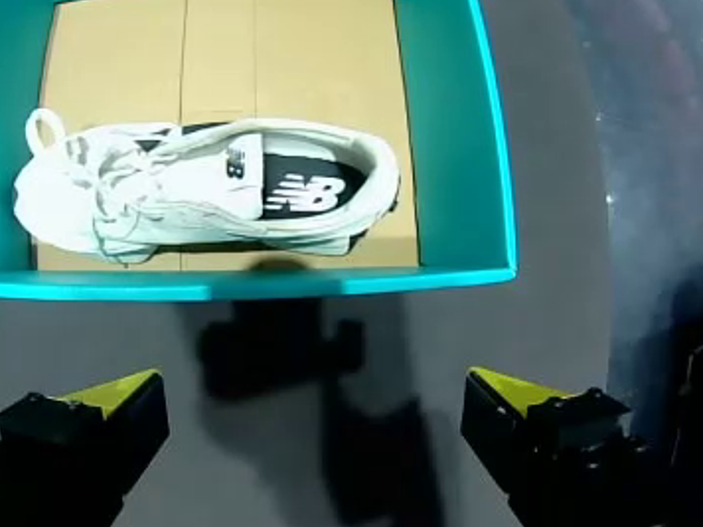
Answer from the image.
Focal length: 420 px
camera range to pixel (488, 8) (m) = 0.416
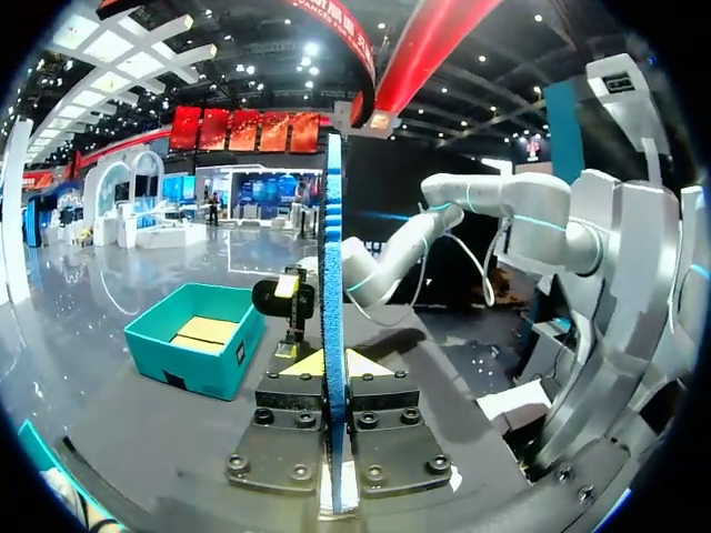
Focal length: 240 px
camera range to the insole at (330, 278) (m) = 0.092
